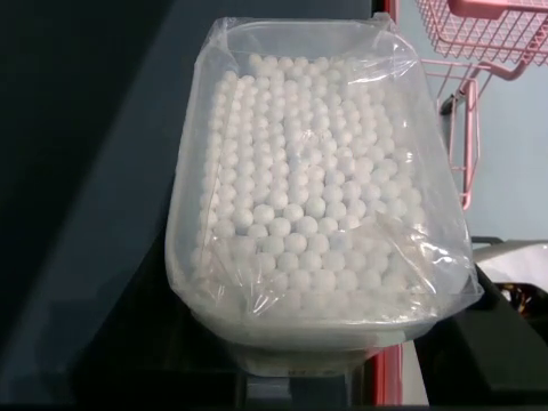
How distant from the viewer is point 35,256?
0.17m

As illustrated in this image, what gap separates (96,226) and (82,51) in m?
0.11

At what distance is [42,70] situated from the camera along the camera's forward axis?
215 mm

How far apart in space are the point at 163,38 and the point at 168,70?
0.03 m

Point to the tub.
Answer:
[306,183]

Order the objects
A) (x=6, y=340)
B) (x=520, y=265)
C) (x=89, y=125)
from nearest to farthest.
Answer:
(x=6, y=340) → (x=89, y=125) → (x=520, y=265)

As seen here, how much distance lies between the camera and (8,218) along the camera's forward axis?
0.18m

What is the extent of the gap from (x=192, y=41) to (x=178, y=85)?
0.04 meters

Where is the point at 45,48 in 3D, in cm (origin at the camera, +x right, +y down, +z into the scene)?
(-13.5, -9.2, 22.2)

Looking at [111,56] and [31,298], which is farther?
[111,56]

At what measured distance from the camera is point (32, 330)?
0.514 ft

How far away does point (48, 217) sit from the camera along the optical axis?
178 mm

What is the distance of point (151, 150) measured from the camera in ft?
0.65

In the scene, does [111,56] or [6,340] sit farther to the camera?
[111,56]

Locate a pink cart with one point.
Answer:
[512,34]

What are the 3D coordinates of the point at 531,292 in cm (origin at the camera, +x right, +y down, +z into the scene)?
(57.5, 19.6, 84.6)

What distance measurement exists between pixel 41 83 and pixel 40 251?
10.0 cm

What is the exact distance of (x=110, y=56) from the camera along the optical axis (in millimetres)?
222

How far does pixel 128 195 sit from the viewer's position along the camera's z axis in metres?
0.19
